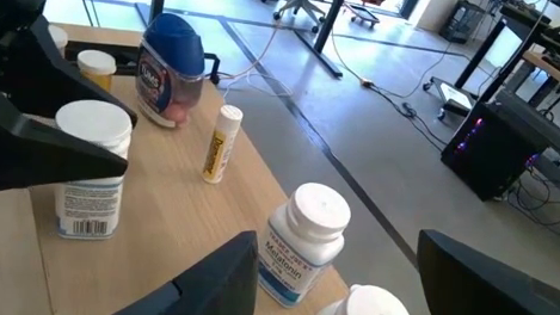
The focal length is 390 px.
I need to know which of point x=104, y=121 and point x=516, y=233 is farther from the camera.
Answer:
point x=516, y=233
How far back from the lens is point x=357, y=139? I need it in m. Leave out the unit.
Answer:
2.49
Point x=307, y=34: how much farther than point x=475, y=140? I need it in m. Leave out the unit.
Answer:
1.05
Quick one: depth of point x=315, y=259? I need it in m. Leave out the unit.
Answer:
0.24
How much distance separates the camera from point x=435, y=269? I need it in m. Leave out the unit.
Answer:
0.09
